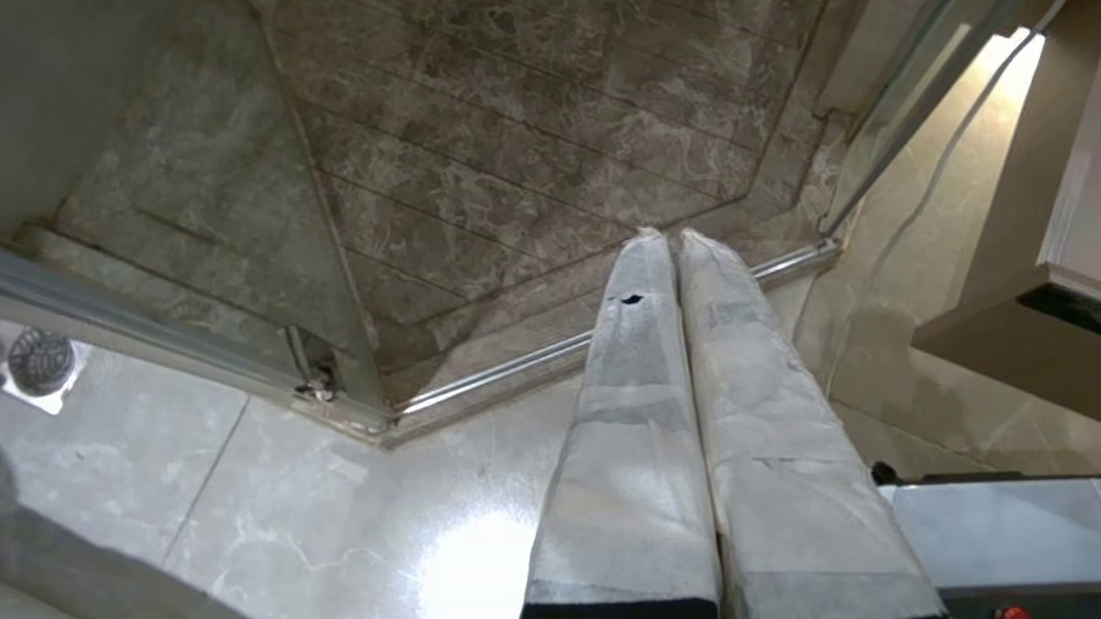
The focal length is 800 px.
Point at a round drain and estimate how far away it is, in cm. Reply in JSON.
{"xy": [43, 357], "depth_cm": 95.7}
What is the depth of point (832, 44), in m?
1.045
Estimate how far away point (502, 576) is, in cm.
89.3
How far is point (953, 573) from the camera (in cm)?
66.8
